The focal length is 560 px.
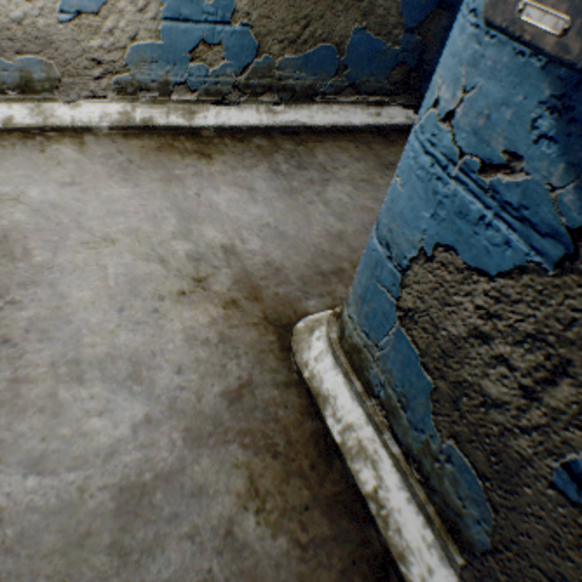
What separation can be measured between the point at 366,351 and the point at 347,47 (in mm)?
2212

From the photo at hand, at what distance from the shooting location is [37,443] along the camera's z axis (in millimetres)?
1618

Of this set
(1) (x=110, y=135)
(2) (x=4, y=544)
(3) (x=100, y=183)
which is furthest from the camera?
(1) (x=110, y=135)

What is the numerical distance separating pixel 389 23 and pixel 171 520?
2946mm

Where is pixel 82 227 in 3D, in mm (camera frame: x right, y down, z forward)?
(-909, -278, 2315)

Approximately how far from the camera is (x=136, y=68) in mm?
2828

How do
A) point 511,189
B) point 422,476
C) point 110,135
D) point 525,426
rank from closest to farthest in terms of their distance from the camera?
point 511,189, point 525,426, point 422,476, point 110,135

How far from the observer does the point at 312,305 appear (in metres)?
2.32

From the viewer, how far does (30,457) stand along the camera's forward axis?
159 cm

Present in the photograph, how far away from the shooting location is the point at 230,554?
157cm

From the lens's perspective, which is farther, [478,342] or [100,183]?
[100,183]

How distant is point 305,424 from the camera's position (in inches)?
75.5

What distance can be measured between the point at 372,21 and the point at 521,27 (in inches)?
101

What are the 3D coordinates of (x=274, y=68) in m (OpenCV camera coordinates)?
(-0.10, -1.33, 3.18)

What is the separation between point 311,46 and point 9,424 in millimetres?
2583

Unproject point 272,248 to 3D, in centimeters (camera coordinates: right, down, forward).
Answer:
(-9, -20, 253)

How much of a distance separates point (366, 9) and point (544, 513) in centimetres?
278

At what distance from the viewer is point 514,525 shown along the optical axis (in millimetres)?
1386

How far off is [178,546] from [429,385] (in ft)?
2.54

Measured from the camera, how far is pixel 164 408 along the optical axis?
1812 mm

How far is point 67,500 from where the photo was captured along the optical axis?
1.54 m

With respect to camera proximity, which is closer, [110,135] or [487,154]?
[487,154]

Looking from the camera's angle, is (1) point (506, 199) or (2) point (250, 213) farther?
(2) point (250, 213)
